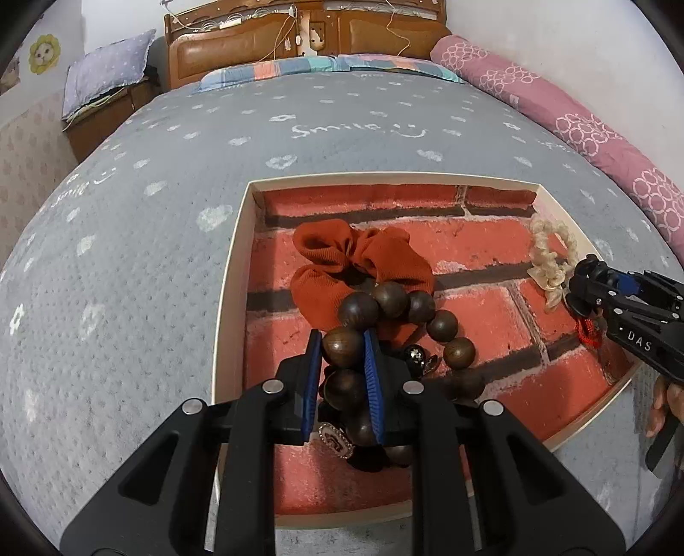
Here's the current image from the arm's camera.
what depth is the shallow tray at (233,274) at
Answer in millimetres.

155 millimetres.

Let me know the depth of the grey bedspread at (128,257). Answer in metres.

0.201 metres.

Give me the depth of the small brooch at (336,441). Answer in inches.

4.2 inches.

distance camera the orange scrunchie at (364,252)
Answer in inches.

5.9 inches.

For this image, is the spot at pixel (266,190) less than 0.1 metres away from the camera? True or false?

False.

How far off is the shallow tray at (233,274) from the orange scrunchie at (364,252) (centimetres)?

8.1 centimetres.

